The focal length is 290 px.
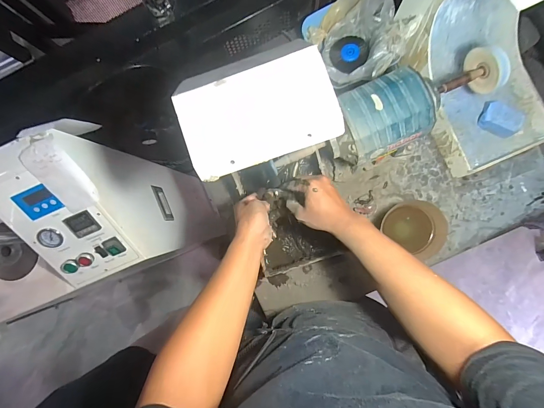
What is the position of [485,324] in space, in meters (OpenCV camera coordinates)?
(0.253, 0.143, 0.347)

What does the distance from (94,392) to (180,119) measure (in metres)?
0.502

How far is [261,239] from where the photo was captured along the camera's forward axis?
0.505 m

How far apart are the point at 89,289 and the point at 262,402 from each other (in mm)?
1426

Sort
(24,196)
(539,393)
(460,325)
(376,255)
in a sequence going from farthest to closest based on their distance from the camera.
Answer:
(24,196) > (376,255) > (460,325) > (539,393)

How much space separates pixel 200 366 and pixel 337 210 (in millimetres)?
297

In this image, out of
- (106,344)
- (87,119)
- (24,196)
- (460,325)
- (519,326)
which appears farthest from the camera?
(106,344)

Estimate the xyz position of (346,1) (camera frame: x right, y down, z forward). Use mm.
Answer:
(160, -436, 630)

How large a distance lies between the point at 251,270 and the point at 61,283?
0.486 m

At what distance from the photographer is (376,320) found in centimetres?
51.7

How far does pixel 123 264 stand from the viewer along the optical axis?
0.647 metres

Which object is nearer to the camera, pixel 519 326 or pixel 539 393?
pixel 539 393

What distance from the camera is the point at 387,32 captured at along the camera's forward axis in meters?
0.543

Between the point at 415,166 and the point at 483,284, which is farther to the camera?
the point at 483,284

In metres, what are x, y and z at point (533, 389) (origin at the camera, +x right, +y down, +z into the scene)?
(0.236, 0.168, 0.265)

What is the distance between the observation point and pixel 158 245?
0.722 m

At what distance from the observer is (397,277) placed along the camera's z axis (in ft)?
1.321

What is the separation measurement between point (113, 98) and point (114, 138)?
0.101 m

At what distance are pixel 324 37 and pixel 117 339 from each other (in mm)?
1541

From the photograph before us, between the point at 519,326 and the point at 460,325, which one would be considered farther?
the point at 519,326

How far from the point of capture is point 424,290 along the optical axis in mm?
383

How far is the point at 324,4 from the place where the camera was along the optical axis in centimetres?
63.7

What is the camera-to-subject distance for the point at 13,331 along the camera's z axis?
4.560 ft
